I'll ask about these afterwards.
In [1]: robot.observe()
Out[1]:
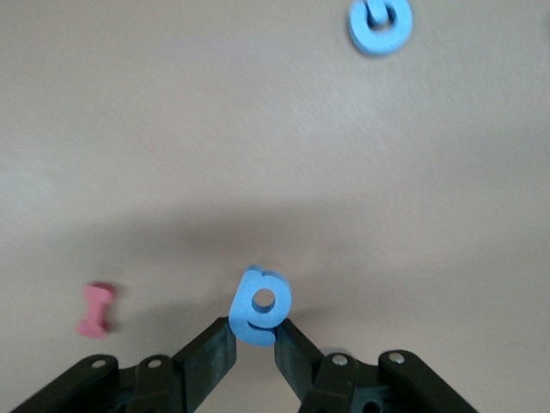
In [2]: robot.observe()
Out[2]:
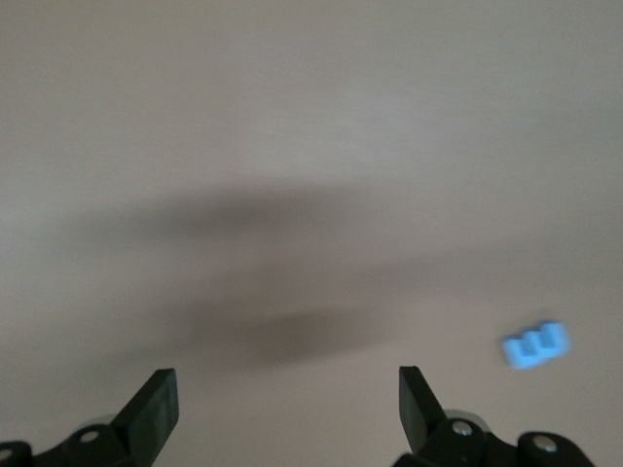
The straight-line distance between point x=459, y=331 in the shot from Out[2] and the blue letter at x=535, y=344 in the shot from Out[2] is 53 mm.
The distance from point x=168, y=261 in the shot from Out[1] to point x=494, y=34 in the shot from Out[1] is 209 mm.
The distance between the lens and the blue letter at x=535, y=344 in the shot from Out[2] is 260 mm.
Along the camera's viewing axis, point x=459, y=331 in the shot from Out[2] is 262 mm out.
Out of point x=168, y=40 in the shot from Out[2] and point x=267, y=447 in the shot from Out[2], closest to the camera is point x=168, y=40 in the shot from Out[2].
